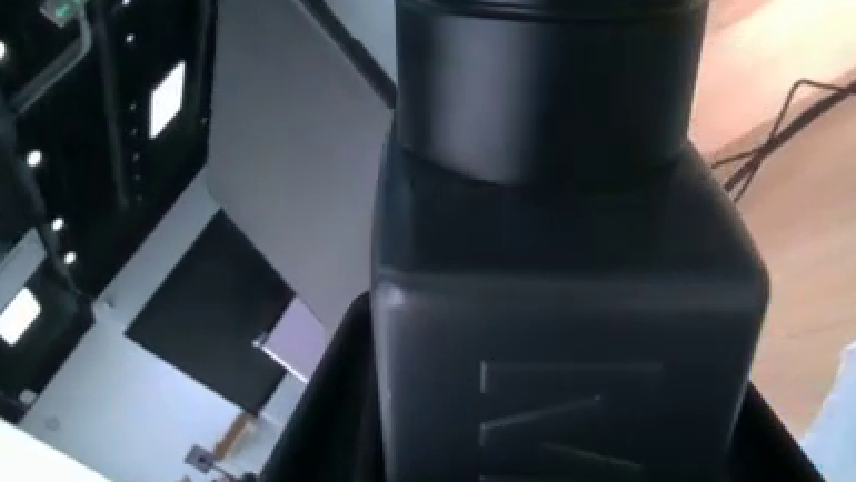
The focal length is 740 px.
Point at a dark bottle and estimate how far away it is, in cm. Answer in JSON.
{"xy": [572, 278], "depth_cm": 6.3}
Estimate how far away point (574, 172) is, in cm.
7.0
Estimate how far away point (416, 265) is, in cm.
6.3
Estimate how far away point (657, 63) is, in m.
0.066
